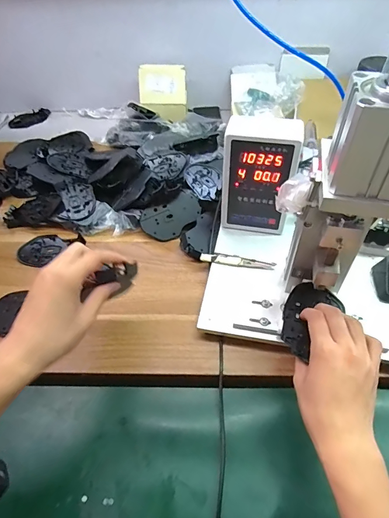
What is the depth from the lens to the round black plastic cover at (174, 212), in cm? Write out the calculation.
Edges: (141, 230), (198, 201)
Physical size parallel to the image plane ≈ 11.7 cm
Size in pixels = √((198 − 141)² + (230 − 201)²) = 64 px
Focal length ≈ 350 px
Distance = focal length × physical size ÷ size in pixels = 350 × 11.7 ÷ 64 = 64.0 cm
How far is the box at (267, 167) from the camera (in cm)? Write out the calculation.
Edges: (260, 116), (260, 233)
Physical size parallel to the image plane ≈ 18.7 cm
Size in pixels = 233 − 116 = 117 px
Distance = focal length × physical size ÷ size in pixels = 350 × 18.7 ÷ 117 = 55.9 cm
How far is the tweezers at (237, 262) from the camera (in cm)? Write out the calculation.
Edges: (200, 256), (275, 266)
Physical size parallel to the image plane ≈ 12.3 cm
Size in pixels = √((275 − 200)² + (266 − 256)²) = 76 px
Distance = focal length × physical size ÷ size in pixels = 350 × 12.3 ÷ 76 = 56.6 cm
